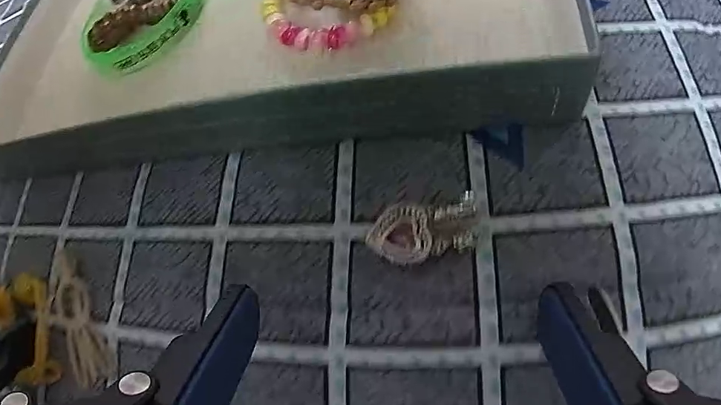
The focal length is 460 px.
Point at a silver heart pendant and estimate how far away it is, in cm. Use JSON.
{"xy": [420, 233], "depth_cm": 13.4}
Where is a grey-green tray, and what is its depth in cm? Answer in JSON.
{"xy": [290, 120], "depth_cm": 14.0}
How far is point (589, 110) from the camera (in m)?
0.15
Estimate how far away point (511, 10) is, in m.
0.17
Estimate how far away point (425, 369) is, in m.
0.12
